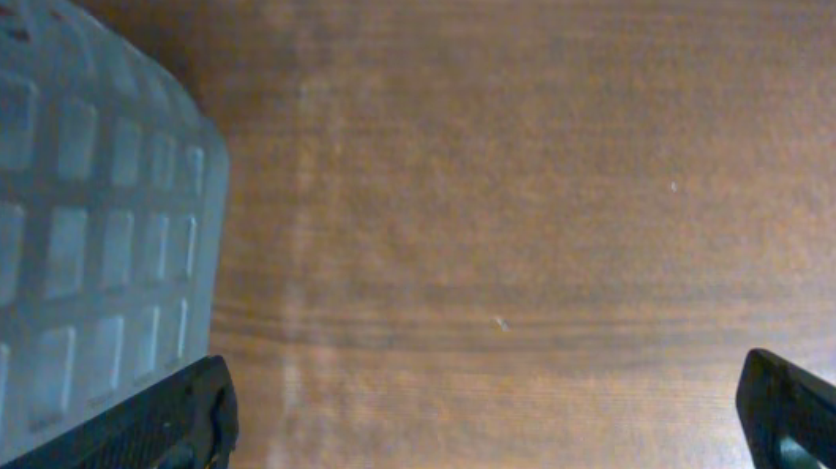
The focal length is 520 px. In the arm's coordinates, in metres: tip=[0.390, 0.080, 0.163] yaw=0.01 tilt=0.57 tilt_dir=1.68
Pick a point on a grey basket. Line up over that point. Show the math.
Grey basket: at (106, 160)
Spot straight below the gripper: (508, 301)
Error right in the picture: about -0.131 m
Error up in the picture: about 0.054 m
Picture right, in the arm's axes = (cos(yaw), sin(yaw)) = (cos(0.01), sin(0.01)) = (1.000, 0.010)
Picture up, in the arm's axes = (-sin(yaw), cos(yaw)) = (-0.010, 1.000)
Move = error right * picture right + error up * picture up = -0.131 * (1.000, 0.010) + 0.054 * (-0.010, 1.000) = (-0.132, 0.053) m
New position = tip + move = (0.390, 0.080) + (-0.132, 0.053) = (0.258, 0.133) m
Length of the move = sqrt((-0.132)^2 + 0.053^2) = 0.142 m
Already lined up (within 0.02 m)? 0.142 >= 0.02, so no
